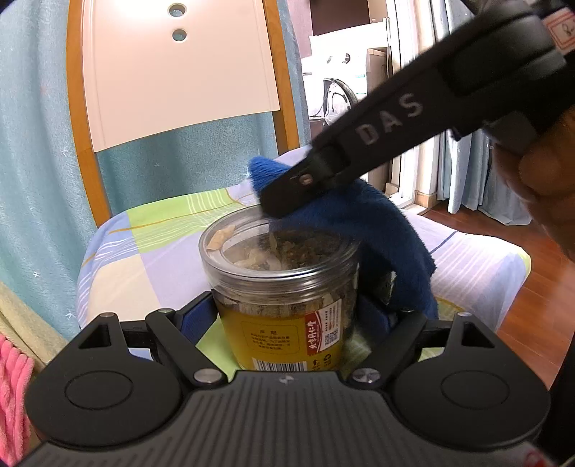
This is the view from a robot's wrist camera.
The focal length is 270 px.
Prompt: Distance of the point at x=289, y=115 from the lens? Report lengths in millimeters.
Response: 460 millimeters

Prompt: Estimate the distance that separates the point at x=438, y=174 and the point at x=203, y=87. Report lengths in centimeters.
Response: 129.1 centimeters

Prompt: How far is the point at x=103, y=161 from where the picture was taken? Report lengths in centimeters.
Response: 42.2 centimeters

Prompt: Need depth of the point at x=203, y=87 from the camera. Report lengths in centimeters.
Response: 37.0 centimeters

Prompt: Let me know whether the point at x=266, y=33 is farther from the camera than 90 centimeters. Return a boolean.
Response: false

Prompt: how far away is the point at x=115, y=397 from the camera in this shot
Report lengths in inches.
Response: 1.8 inches

